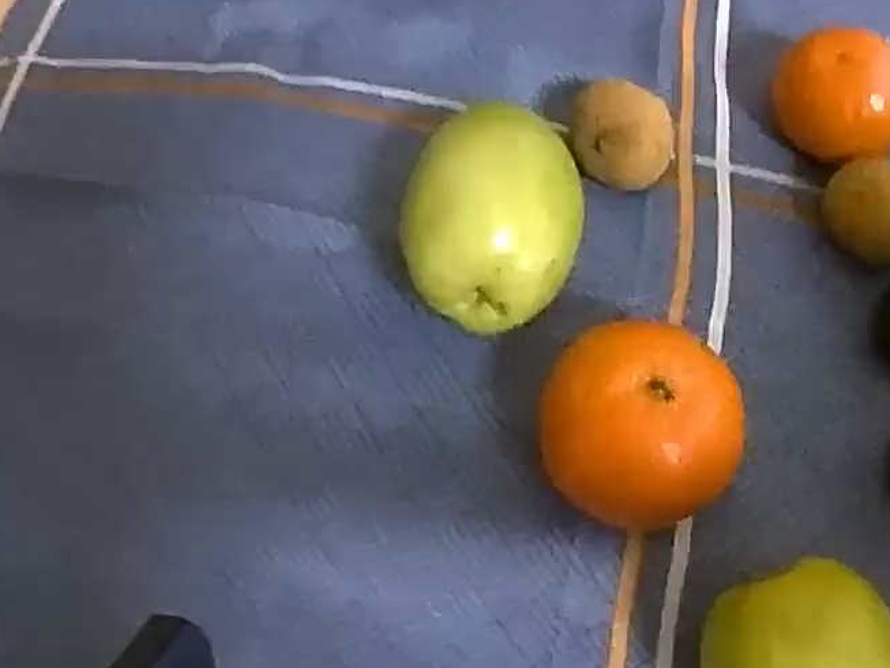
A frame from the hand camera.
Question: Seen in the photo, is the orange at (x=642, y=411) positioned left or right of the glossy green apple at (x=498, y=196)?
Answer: right

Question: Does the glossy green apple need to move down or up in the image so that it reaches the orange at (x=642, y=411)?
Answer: down

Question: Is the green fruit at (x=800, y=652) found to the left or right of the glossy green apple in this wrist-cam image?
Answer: right

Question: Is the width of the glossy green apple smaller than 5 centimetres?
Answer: yep

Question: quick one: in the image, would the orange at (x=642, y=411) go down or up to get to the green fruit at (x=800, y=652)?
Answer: down

